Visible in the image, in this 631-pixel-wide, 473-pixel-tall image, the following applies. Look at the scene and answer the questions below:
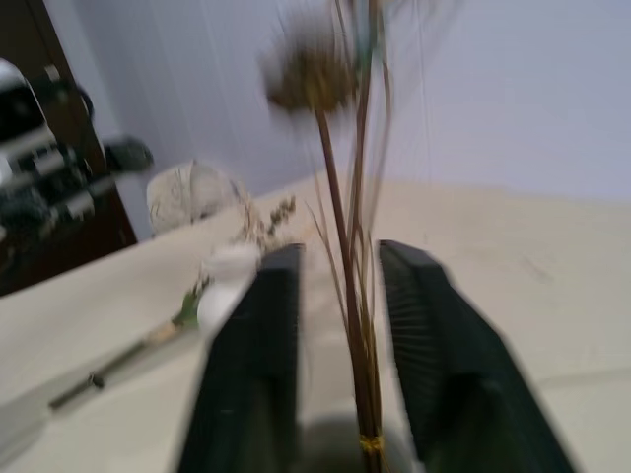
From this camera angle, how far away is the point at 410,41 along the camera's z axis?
2.104 ft

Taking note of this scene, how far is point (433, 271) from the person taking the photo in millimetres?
79

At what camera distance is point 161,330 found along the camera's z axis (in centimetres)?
42.7

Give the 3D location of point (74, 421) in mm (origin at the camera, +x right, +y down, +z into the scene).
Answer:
(-218, 171, 355)

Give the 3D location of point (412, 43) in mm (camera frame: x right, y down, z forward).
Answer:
(170, -319, 640)

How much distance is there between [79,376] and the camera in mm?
410

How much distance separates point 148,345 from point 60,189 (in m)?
0.245

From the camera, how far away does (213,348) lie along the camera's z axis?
6.7 centimetres

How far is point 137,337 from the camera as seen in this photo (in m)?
0.451

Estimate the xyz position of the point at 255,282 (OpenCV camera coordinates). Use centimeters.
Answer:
(-1.1, 0.9, 7.7)

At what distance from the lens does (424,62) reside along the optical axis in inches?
25.23

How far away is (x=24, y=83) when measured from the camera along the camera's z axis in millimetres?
227

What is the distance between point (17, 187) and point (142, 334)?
0.905ft

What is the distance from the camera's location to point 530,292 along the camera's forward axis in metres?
0.397
